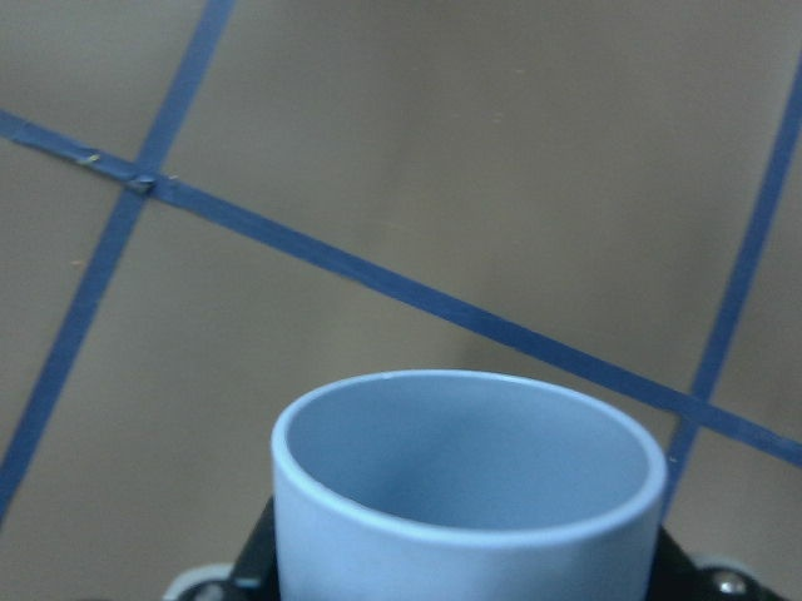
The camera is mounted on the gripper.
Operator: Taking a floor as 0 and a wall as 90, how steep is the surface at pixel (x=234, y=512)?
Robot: 0°
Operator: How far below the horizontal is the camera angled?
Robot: 85°
